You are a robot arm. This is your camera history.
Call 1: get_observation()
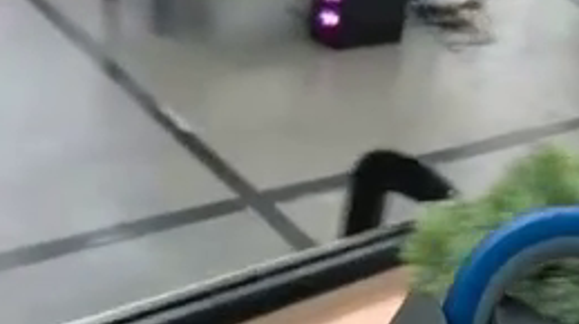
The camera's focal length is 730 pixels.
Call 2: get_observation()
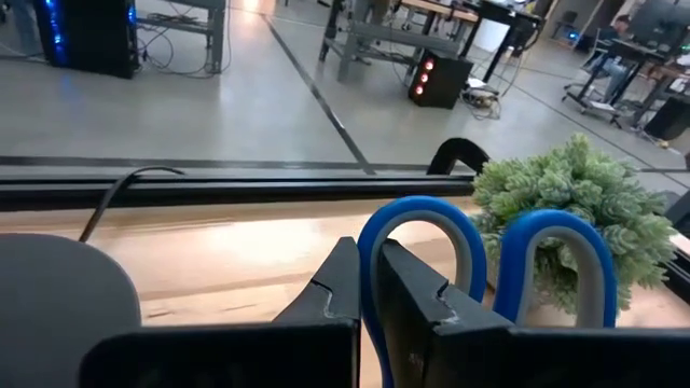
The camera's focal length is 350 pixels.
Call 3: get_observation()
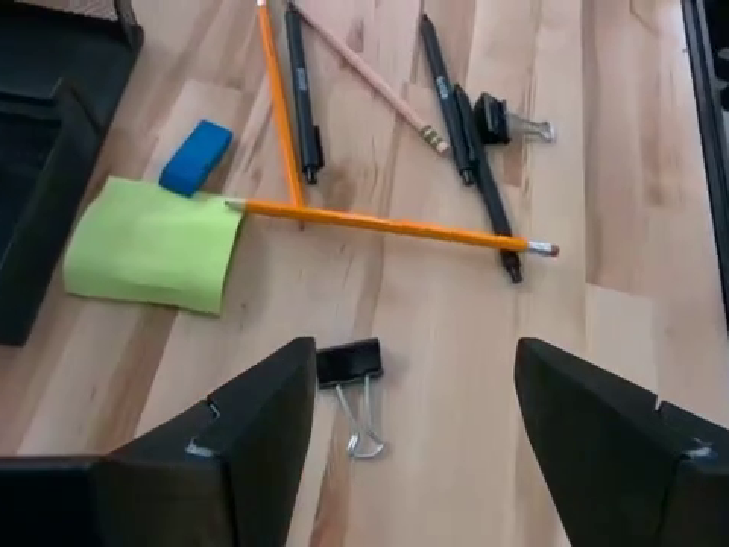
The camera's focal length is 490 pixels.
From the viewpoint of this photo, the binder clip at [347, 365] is 0.25 m away.
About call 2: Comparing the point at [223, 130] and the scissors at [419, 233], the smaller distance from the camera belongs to the scissors at [419, 233].
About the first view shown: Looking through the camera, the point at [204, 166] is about 2.53 m away.
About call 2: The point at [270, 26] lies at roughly 4.40 m from the camera.
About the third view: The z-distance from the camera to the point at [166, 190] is 0.27 m.
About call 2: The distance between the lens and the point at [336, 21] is 3.83 m.
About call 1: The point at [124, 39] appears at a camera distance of 3.50 m.
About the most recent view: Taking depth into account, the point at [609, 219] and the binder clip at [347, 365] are 0.20 m apart.
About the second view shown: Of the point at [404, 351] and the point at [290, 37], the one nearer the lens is the point at [404, 351].
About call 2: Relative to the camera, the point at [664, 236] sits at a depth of 0.23 m.
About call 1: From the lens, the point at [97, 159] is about 2.51 m away.
